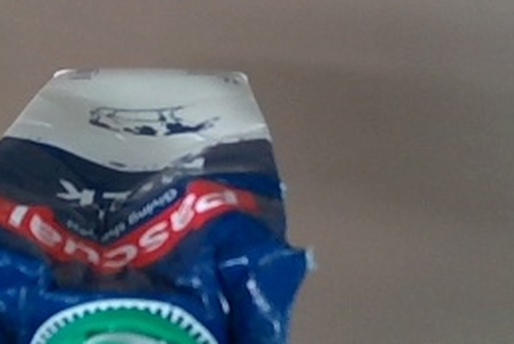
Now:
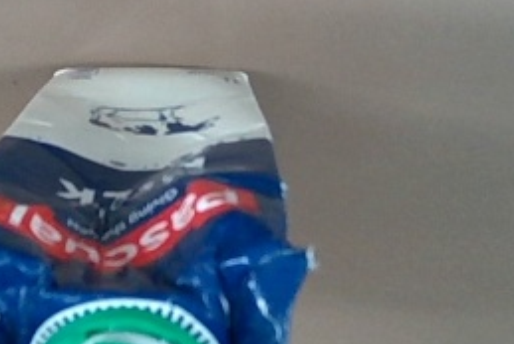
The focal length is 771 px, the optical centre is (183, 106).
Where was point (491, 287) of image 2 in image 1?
[509, 188]
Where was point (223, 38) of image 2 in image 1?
[370, 38]
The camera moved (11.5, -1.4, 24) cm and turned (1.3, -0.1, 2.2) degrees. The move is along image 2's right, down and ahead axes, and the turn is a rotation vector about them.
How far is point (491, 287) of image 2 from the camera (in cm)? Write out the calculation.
Match in image 1: (509, 188)
Lens distortion: small
Without the rotation = (509, 188) rotated by (-1.3, 0.1, -2.2) degrees = (515, 193)
Shift in y = 193 - 287 = -94 px
Pixels from centre = 193 - 106 = 87 px
Depth = (focal length * move down - pixels from centre * move ahead) / shift = (771 * (-1.4) - 87 * 24) / (-94) = (-1079.4 - 2088) / (-94) = -3167.4 / (-94) = 33.7 cm
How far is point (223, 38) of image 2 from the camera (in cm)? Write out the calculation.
Match in image 1: (370, 38)
Lens distortion: small
Without the rotation = (370, 38) rotated by (-1.3, 0.1, -2.2) degrees = (369, 48)
Shift in x = 369 - 223 = 146 px
Pixels from centre = 369 - 183 = 186 px
Depth = (focal length * move right - pixels from centre * move ahead) / shift = (771 * 11.5 - 186 * 24) / 146 = (8866.5 - 4464) / 146 = 4402.5 / 146 = 30.2 cm
